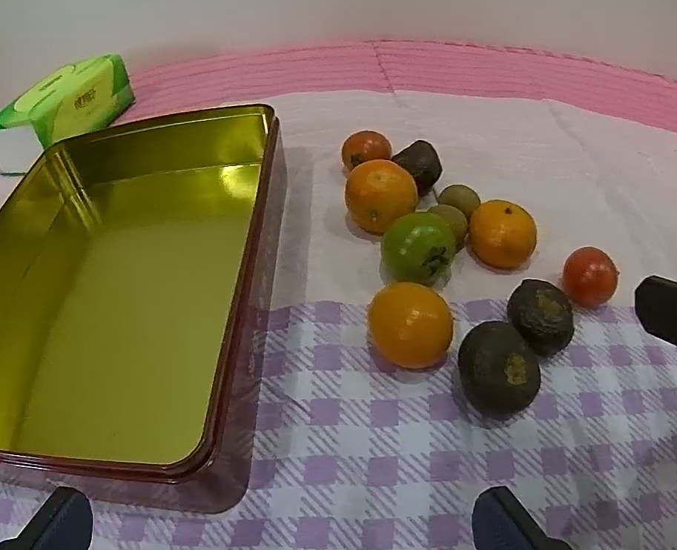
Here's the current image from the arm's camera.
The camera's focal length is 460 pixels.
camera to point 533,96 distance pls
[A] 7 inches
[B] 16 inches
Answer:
B
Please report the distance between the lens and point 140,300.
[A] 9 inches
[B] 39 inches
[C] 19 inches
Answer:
A
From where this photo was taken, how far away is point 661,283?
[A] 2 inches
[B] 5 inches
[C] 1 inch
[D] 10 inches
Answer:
B
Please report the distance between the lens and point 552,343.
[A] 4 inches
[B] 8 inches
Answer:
B
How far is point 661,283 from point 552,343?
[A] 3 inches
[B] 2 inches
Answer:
A
